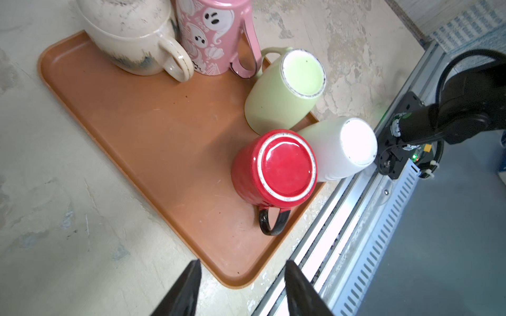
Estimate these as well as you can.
The red mug @ [285, 166] is positioned to the gripper's right.
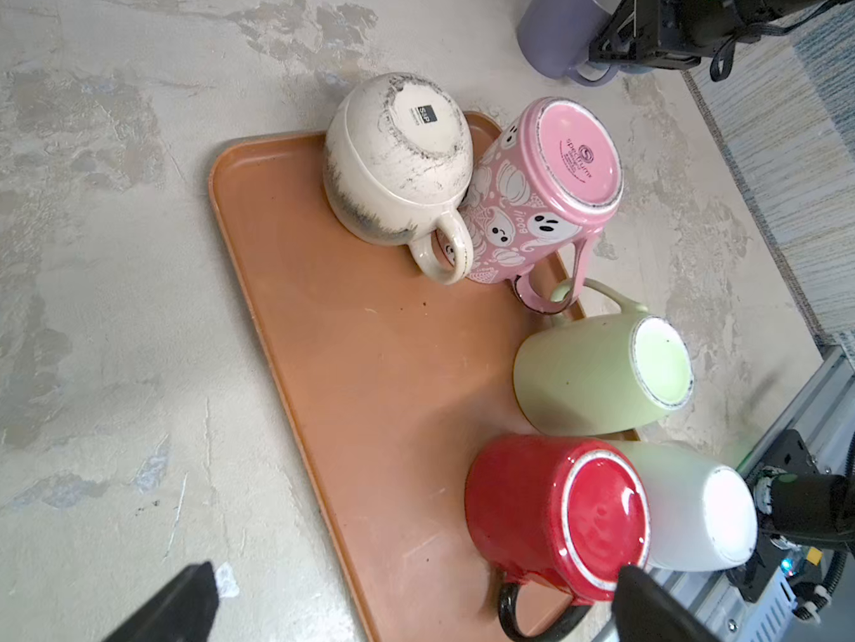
The tray @ [356, 366] is positioned to the gripper's left.
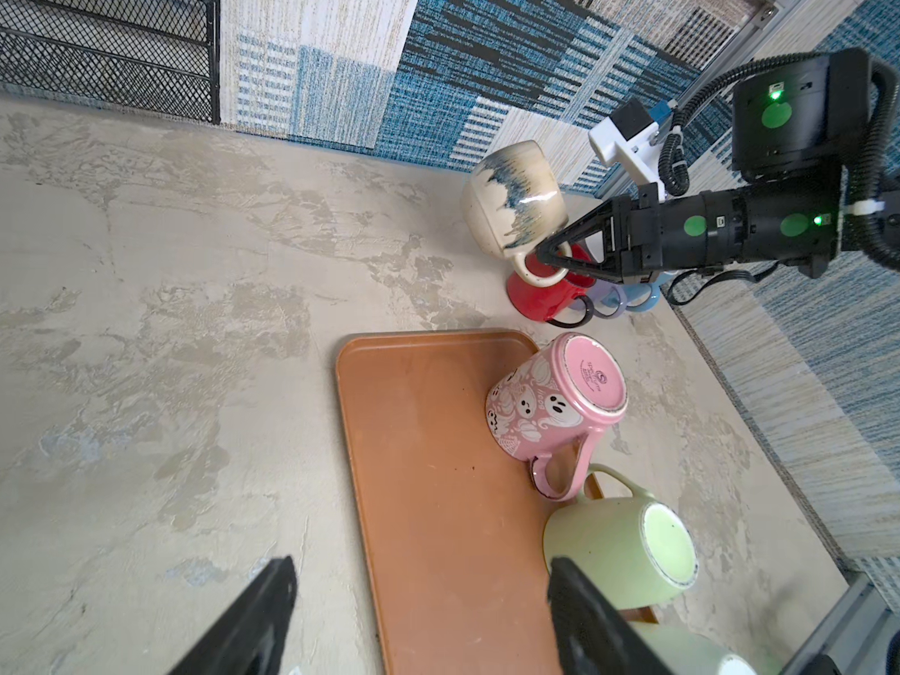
The cream mug @ [514, 201] is positioned to the gripper's right.
